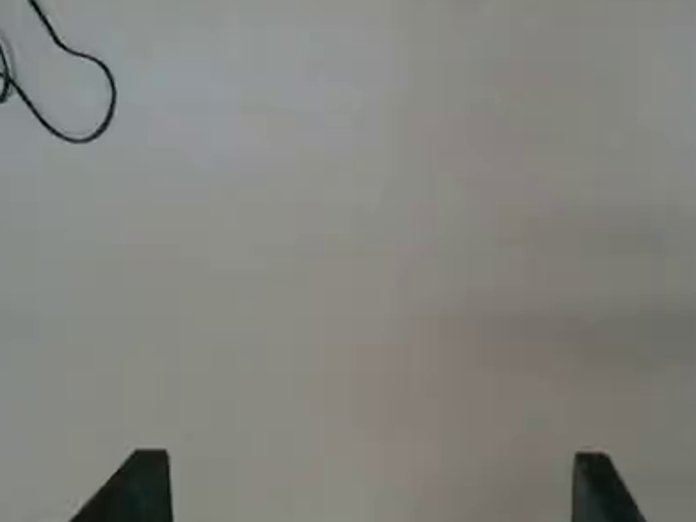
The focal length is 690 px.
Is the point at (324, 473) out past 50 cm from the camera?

yes

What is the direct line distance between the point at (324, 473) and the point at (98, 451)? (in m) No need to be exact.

about 0.22 m

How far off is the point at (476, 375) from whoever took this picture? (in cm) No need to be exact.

about 62 cm

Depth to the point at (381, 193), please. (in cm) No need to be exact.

about 61 cm

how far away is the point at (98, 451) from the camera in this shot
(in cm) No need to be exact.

about 69 cm

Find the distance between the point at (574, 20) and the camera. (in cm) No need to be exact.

about 56 cm

